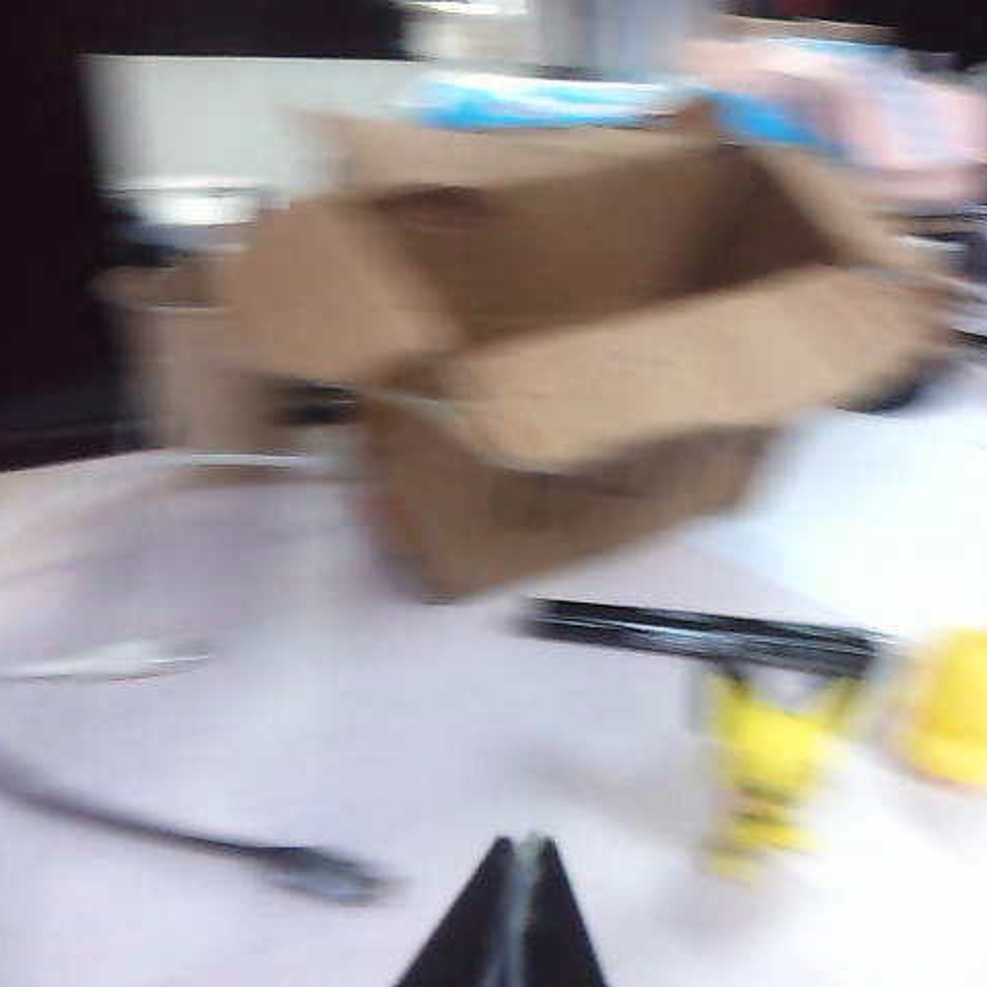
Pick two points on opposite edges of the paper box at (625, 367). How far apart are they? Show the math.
Real size ≈ 20.9 cm
Edge pixels: (443, 131), (729, 503)
Apparent size = √((729 - 443)² + (503 - 131)²) = 469 px
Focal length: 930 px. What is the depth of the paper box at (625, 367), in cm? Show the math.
Distance from the camera = focal length × real size / apparent size = 930 × 20.9 / 469 = 41.4 cm
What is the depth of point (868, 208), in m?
0.43
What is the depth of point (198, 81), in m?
0.55
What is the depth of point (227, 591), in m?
0.38
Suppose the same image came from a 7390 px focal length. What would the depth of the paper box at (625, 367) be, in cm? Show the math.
Distance from the camera = focal length × real size / apparent size = 7390 × 20.9 / 469 = 329.3 cm
